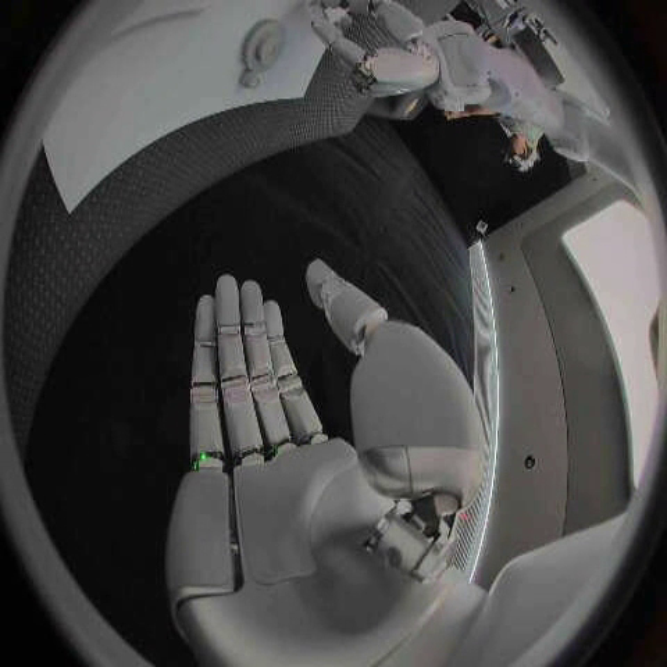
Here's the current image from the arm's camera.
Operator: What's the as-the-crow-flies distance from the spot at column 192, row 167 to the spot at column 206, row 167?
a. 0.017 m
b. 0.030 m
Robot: b
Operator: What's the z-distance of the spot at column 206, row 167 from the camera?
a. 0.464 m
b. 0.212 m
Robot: b
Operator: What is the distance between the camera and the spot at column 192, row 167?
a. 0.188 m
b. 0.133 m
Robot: a
